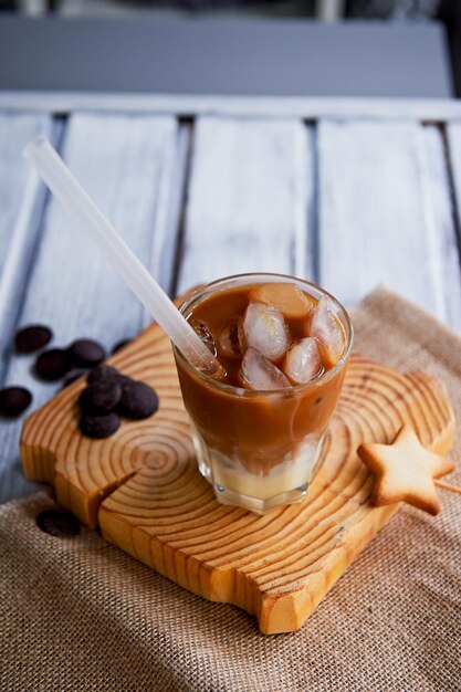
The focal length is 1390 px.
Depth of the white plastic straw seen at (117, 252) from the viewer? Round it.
62 centimetres

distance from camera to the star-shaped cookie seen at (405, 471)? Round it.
68 centimetres

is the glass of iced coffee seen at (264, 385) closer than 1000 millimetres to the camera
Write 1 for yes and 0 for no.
1

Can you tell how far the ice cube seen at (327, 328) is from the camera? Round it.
65 centimetres

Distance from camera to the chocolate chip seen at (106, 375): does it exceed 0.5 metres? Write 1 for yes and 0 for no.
1

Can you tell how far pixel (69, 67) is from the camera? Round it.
105 centimetres

